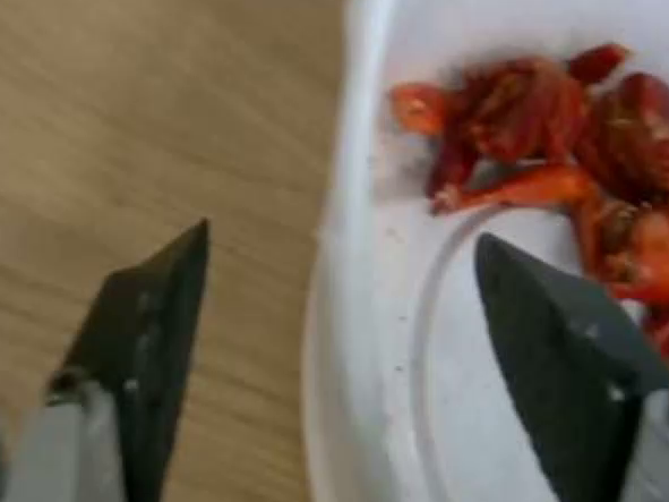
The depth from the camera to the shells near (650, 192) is 20.3 cm.
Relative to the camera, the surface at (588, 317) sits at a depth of 9.7 cm.
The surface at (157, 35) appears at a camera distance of 19.2 cm.
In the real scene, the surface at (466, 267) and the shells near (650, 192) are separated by 6.7 cm, point to point.
